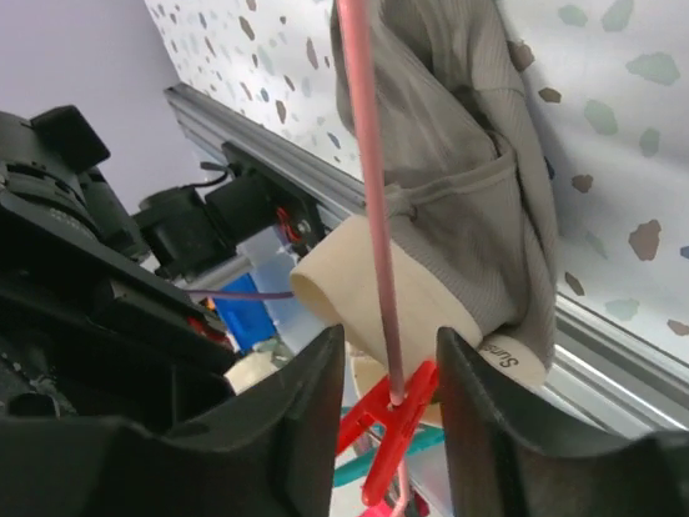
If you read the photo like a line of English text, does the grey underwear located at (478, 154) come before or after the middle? after
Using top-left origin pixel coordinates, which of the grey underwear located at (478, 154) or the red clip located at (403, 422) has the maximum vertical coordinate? the red clip
